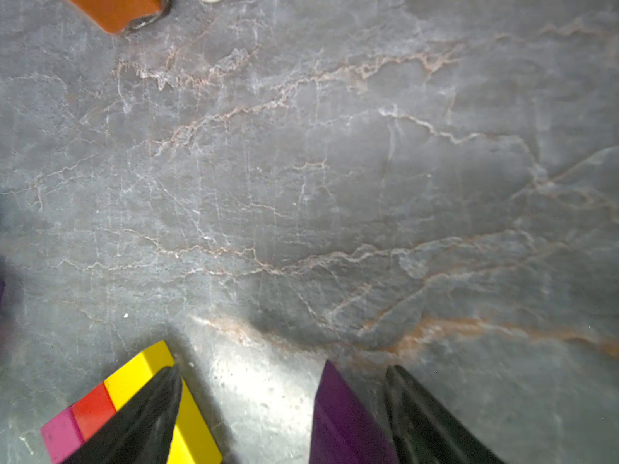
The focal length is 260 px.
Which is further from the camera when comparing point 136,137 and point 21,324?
point 21,324

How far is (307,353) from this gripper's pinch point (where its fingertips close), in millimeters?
19

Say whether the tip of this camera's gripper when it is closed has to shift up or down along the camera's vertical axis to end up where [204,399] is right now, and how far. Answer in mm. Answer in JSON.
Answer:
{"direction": "down", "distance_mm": 26}

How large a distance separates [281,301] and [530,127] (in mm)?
107

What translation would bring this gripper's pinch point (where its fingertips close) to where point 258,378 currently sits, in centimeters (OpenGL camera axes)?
(-1.4, -1.2, -2.2)

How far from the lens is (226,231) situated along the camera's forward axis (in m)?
0.12

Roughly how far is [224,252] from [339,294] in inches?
2.21

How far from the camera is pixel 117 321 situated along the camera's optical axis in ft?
0.44

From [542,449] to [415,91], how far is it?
0.12 m

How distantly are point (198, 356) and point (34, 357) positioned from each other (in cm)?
12.7

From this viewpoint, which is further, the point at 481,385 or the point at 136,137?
the point at 136,137

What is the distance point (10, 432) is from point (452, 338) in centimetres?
27.5

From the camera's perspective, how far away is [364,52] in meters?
0.11

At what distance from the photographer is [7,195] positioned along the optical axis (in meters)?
0.15

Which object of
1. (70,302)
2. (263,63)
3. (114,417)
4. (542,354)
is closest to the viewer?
(114,417)

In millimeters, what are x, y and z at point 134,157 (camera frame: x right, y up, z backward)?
(-95, 38, -131)

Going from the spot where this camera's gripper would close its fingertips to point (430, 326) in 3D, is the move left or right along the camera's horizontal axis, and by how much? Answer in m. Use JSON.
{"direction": "right", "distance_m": 0.054}

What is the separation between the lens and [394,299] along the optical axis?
105 mm

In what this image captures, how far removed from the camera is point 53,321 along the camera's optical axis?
146 millimetres

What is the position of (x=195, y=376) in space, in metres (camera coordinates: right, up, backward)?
(-0.057, -0.067, -0.124)

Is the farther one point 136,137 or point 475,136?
point 136,137

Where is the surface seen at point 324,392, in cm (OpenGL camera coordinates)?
(0.5, -6.1, -10.6)

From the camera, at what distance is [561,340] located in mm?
94

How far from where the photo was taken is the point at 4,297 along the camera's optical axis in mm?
156

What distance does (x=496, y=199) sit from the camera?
98 millimetres

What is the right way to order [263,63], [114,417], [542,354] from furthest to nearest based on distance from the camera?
[263,63]
[542,354]
[114,417]

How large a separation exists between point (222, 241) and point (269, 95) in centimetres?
6.6
